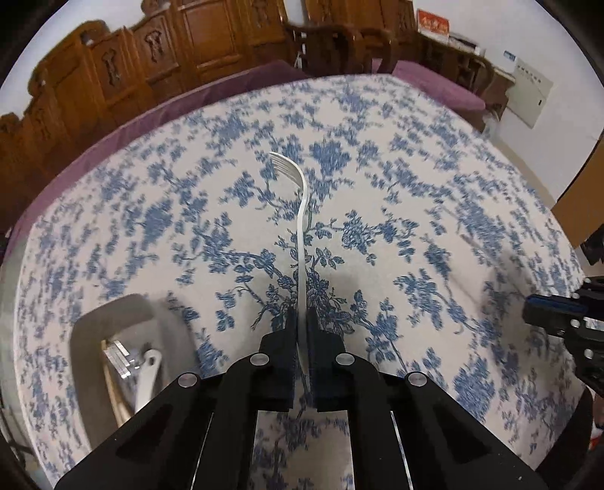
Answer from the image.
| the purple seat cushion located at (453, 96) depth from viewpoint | 61.2 cm. |
